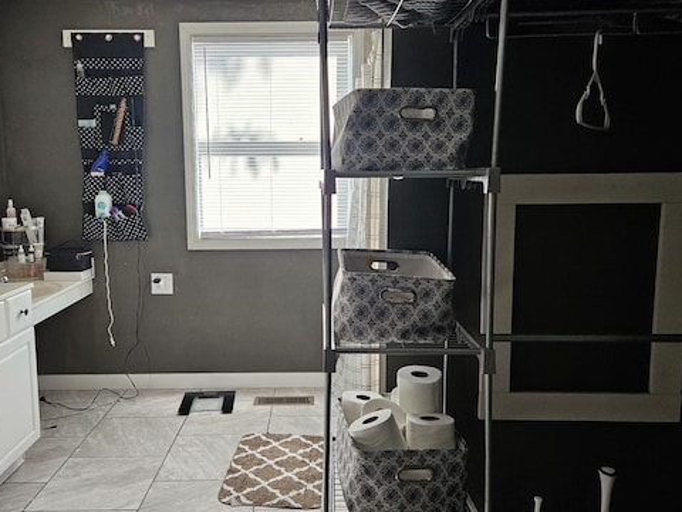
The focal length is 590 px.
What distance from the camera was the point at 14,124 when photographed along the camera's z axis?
11.6ft

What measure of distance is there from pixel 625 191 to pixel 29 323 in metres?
2.51

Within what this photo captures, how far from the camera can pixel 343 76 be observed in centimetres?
367

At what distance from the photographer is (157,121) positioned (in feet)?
11.8

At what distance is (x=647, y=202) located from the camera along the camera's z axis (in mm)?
1770

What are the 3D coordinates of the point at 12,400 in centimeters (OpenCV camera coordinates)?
(-146, 64, 253)

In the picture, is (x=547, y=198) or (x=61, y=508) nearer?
(x=547, y=198)

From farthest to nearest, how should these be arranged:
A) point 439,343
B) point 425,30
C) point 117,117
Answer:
1. point 117,117
2. point 425,30
3. point 439,343

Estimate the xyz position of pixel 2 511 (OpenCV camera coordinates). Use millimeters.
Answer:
(-1441, 1086, 2410)

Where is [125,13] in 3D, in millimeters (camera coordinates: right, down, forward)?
(-1306, -1471, 3492)

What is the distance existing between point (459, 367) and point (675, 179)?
825mm

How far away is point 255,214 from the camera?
3743 mm

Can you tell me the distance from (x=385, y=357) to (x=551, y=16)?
1115mm

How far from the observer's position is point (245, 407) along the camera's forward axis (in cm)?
356

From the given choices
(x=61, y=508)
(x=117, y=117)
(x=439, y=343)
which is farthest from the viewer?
(x=117, y=117)

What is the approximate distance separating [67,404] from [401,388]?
267 cm

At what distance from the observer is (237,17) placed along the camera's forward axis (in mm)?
3551

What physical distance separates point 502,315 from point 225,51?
2.58 meters

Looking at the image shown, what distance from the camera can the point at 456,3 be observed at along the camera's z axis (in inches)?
59.7

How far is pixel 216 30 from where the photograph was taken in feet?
11.6

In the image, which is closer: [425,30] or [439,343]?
[439,343]

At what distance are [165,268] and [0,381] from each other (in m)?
1.40

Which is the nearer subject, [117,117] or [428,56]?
[428,56]
